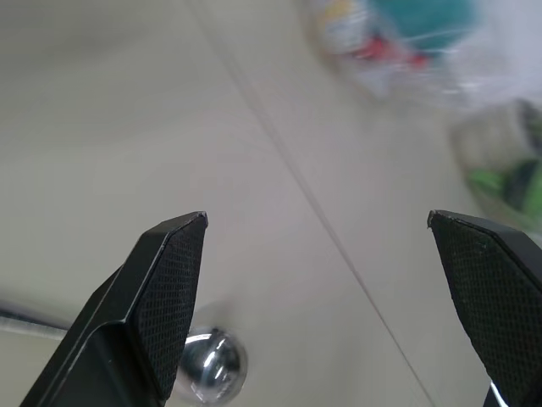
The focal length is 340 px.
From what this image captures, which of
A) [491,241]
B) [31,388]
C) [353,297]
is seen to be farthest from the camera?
[353,297]

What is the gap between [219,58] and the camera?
30.3 centimetres

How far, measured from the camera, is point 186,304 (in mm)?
83

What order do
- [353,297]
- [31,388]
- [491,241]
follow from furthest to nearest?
[353,297] > [491,241] > [31,388]

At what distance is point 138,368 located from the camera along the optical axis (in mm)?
62

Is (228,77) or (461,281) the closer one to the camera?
(461,281)

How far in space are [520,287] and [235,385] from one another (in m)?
0.166

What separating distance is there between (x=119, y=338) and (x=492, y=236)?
79 mm

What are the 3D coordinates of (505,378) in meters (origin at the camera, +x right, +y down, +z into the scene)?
(0.048, 0.035, 0.067)

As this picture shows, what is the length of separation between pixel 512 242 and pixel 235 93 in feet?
0.869

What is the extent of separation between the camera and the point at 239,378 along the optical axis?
0.623 ft

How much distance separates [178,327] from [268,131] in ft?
0.820

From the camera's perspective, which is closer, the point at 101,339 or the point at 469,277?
the point at 101,339

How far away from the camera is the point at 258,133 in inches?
11.77

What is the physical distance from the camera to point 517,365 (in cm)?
6.4

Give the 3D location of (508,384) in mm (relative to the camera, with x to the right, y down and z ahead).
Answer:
(48, 36, 66)

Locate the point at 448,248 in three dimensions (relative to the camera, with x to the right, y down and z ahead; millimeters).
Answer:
(50, 12, 91)

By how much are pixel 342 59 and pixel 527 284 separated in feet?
1.168

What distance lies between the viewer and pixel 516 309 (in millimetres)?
64

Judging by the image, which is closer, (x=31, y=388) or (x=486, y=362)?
(x=31, y=388)

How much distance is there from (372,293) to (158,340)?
0.915 ft

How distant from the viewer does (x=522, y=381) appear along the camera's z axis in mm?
63

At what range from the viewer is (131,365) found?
6.1 cm
